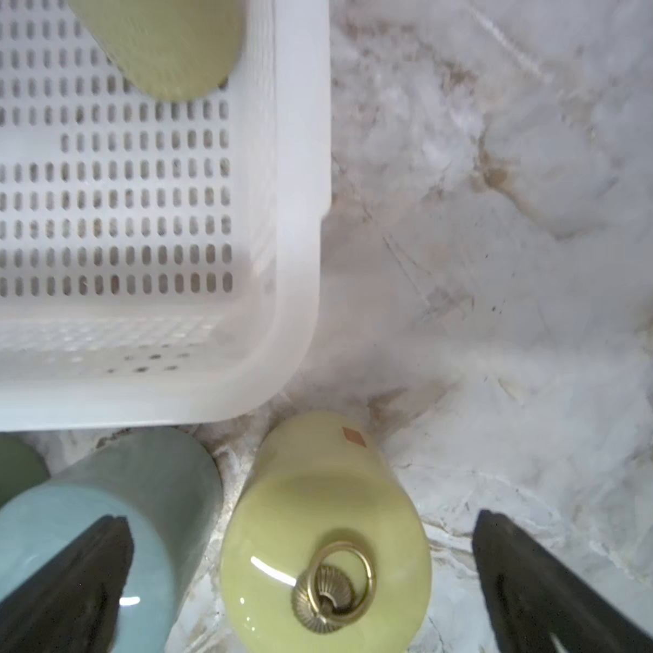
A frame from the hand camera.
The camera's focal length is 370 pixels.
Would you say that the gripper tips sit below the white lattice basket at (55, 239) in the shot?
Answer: Yes.
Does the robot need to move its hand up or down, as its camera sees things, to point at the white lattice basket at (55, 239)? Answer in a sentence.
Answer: Nudge it up.
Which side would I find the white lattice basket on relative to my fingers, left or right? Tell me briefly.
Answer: Left for the white lattice basket.
